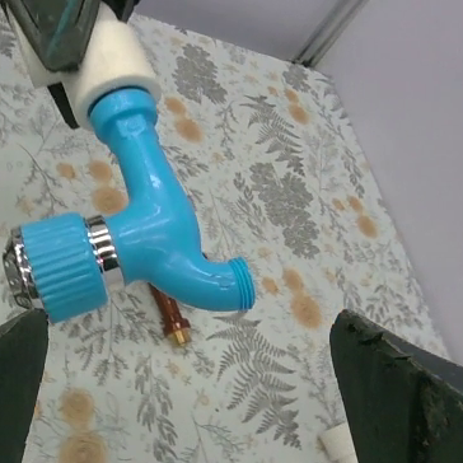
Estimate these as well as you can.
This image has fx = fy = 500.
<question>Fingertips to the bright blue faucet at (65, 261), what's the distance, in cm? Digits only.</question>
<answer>5</answer>
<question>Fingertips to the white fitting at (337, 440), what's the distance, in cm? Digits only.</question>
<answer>40</answer>
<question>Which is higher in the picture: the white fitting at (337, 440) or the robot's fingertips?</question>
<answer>the robot's fingertips</answer>
